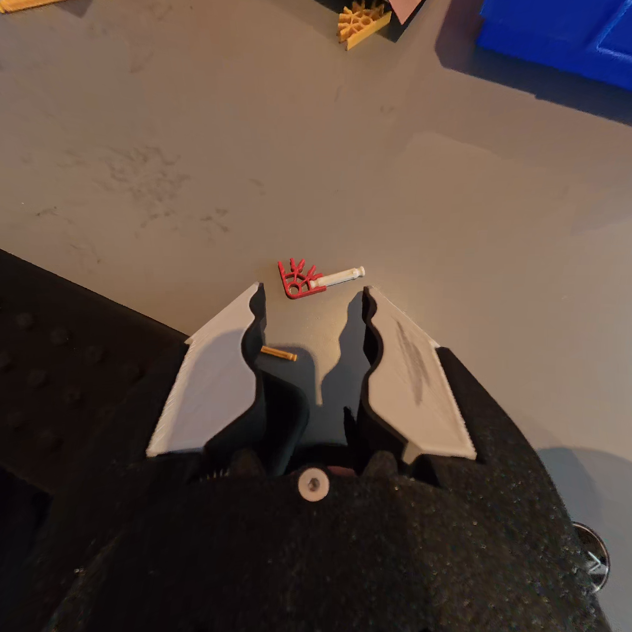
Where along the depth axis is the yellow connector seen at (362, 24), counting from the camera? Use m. 0.181 metres.
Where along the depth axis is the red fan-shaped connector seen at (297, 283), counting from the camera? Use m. 0.159 metres.
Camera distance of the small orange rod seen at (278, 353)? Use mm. 154 millimetres.
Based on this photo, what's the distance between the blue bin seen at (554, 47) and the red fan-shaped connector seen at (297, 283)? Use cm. 21.2 centimetres.
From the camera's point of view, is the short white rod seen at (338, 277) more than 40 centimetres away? No.
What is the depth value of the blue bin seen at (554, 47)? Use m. 0.161 metres.
